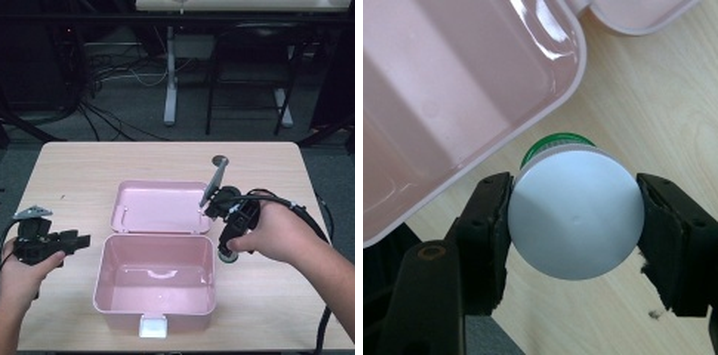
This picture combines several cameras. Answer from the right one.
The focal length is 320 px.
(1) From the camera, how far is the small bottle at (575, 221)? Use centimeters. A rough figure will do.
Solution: 9 centimeters, roughly.
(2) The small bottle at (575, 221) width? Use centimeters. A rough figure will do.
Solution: Maybe 4 centimeters.
